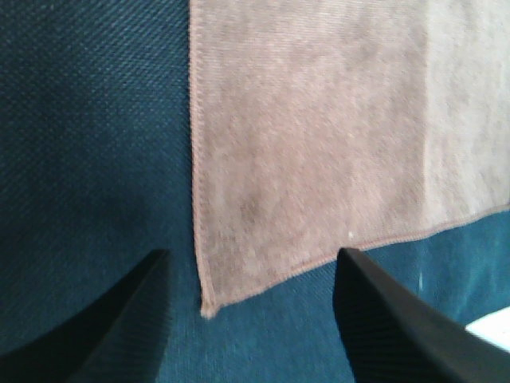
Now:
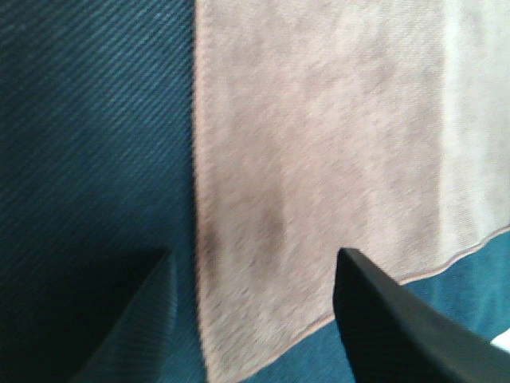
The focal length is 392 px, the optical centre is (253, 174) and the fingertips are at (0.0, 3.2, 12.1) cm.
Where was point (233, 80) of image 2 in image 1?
[221, 53]
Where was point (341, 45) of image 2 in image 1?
[323, 26]
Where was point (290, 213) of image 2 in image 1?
[275, 168]
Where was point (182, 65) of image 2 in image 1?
[178, 40]
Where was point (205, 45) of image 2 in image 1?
[196, 23]
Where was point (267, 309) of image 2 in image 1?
[255, 247]
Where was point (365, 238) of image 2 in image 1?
[349, 198]
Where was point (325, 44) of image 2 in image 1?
[307, 25]
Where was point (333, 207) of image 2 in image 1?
[317, 168]
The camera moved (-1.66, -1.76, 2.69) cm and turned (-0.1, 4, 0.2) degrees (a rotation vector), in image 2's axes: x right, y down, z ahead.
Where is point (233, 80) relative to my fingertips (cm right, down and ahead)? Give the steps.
Same point in image 1: (221, 53)
Lens distortion: small
With the camera's turn undone = (221, 53) rotated by (0.1, -4, -0.2) degrees = (193, 51)
Shift in x = 193 - 233 = -40 px
Pixels from centre = 193 - 253 = -60 px
Depth = (focal length × move right - pixels from centre × move ahead) / shift = (392 × (-1.66) - (-60) × 2.69) / (-40) = (-650.72 - (-161.4)) / (-40) = -489.32 / (-40) = 12.2 cm
Right of the camera = (x - centre x) × depth / focal length = (233 - 253) × 12.2 / 392 = -0.6 cm
Down from the camera = (y - centre y) × depth / focal length = (80 - 174) × 12.2 / 392 = -2.9 cm
From the fingertips = (right, down, depth) - fingertips = (-0.6, -2.9, 12.2) - (0.0, 3.2, 12.1) = (-0.6, -6.1, 0.1) cm
Between the fingers? no
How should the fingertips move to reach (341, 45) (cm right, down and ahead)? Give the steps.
Same point in image 1: (323, 26)
Lens distortion: small
With the camera's turn undone = (323, 26) rotated by (0.1, -4, -0.2) degrees = (295, 26)
Shift in x = 295 - 341 = -46 px
Pixels from centre = 295 - 253 = 42 px
Depth = (focal length × move right - pixels from centre × move ahead) / shift = (392 × (-1.66) - 42 × 2.69) / (-46) = (-650.72 - 112.98) / (-46) = -763.7 / (-46) = 16.6 cm
Right of the camera = (x - centre x) × depth / focal length = (341 - 253) × 16.6 / 392 = 3.7 cm
Down from the camera = (y - centre y) × depth / focal length = (45 - 174) × 16.6 / 392 = -5.5 cm
From the fingertips = (right, down, depth) - fingertips = (3.7, -5.5, 16.6) - (0.0, 3.2, 12.1) = (3.7, -8.7, 4.5) cm
Between the fingers? no
